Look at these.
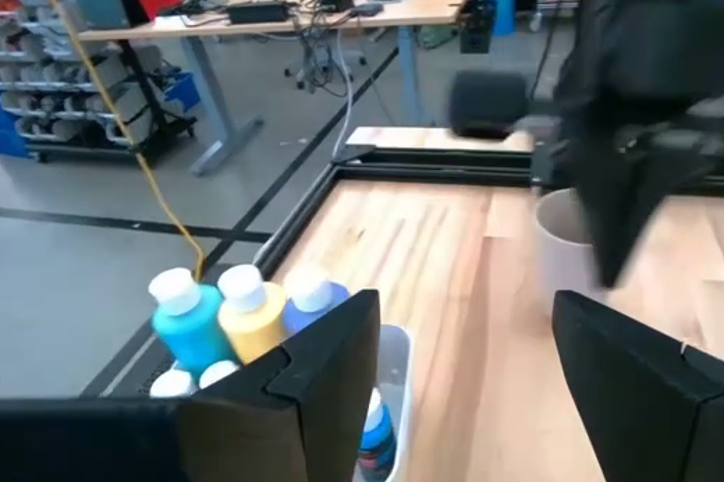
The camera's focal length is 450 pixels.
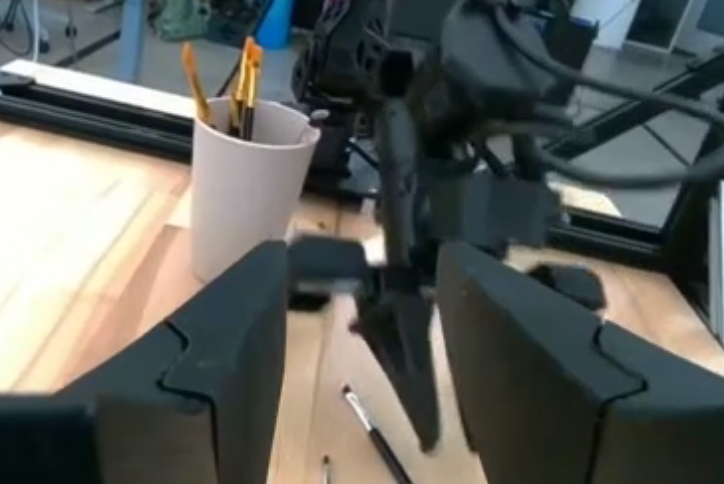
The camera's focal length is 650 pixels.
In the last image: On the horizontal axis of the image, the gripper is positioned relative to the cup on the right.
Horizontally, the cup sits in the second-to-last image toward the right.
